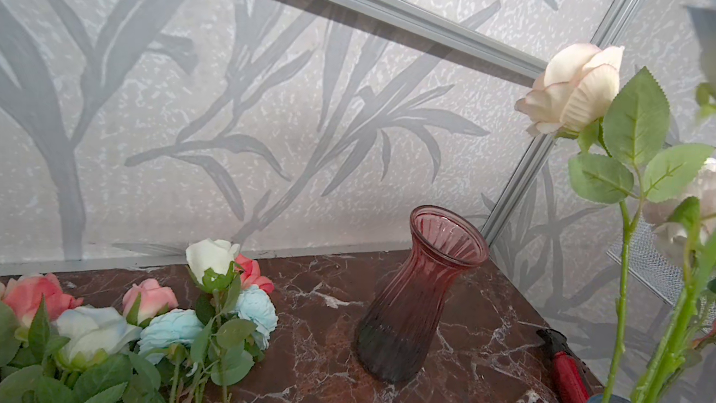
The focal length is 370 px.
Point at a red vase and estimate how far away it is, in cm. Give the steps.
Pixel: (391, 324)
Opposite edges: (368, 370), (460, 217)
Size in the image = √((460 - 368)² + (370 - 217)²) = 179 px
True size ≈ 22.2 cm
Distance from the camera = focal length · true size / size in the image = 370 · 22.2 / 179 = 45.9 cm
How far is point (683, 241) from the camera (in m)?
0.27
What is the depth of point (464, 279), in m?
0.75
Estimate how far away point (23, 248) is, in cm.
45.5
